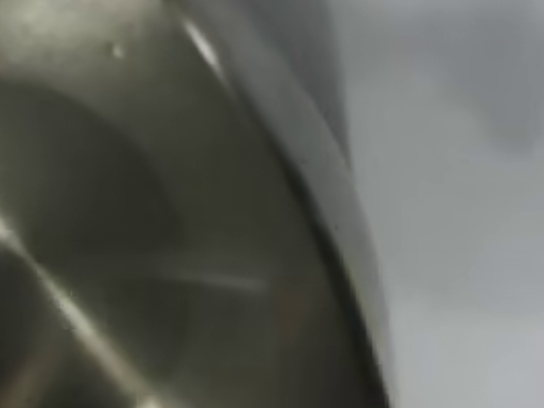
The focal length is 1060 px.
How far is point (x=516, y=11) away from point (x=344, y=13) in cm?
3.0 cm
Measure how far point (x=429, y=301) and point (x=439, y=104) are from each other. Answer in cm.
3.6 cm
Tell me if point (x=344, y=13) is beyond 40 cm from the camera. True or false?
false
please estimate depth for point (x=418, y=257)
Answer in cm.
19.1 cm
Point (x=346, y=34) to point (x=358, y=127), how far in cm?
1.6 cm
